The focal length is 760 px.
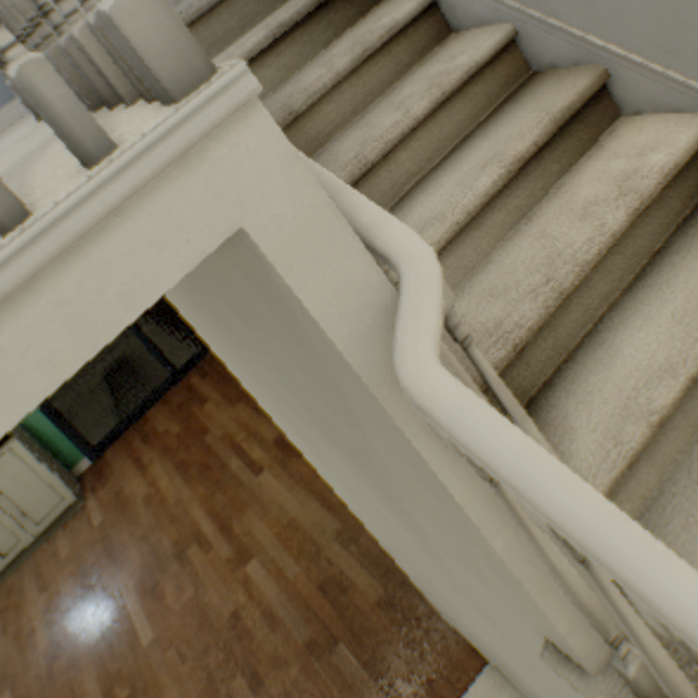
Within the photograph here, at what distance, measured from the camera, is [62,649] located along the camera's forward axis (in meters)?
5.09

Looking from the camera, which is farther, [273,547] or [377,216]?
[273,547]

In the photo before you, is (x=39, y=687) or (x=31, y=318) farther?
(x=39, y=687)

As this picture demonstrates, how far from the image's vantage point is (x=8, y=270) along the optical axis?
0.84 m

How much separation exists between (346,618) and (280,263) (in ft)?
10.6

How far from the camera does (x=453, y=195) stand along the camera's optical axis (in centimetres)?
193

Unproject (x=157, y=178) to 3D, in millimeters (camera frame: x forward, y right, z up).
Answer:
(900, -235, 212)

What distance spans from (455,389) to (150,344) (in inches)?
237

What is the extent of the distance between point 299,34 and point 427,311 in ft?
5.49

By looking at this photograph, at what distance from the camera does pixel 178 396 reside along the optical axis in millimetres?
6697

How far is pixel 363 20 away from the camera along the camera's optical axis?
7.97 feet

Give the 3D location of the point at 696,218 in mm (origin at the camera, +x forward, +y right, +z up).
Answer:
(1898, 881, 340)

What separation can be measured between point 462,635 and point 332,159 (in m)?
2.27

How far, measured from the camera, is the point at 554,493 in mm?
924

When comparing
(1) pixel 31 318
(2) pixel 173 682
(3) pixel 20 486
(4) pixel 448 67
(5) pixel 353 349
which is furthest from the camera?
(3) pixel 20 486

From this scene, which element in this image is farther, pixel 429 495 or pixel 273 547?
pixel 273 547

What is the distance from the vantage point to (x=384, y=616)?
3.82 meters

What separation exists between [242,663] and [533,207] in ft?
9.91

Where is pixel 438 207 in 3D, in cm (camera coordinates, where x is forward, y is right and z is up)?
(193, 23, 38)

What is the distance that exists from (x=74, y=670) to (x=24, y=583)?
1.31 meters

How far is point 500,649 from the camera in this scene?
8.56 feet

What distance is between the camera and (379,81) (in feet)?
7.45

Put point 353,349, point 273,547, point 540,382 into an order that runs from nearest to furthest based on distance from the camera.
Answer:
point 353,349 → point 540,382 → point 273,547
